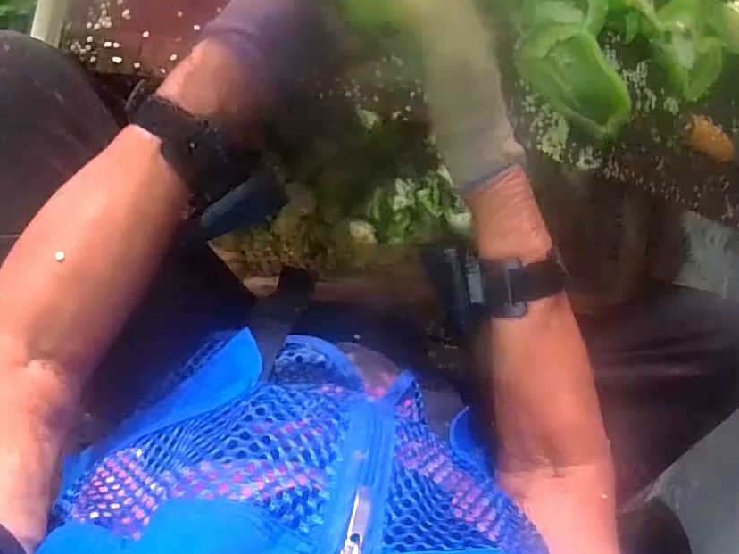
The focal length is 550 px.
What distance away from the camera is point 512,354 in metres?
0.33

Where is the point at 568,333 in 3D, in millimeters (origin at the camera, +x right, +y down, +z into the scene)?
(124, 31, 320)

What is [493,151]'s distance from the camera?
0.32 metres

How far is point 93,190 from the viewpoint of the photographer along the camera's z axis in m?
0.26

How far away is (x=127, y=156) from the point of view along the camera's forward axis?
0.877 ft

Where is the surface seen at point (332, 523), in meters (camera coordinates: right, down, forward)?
(-0.010, 0.097, 0.203)

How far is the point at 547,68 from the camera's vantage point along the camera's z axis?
43.0 cm

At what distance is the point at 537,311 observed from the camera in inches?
12.70

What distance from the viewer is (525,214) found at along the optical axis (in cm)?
32.2

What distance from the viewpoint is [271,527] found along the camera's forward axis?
0.605 feet

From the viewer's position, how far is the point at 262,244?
0.65 metres
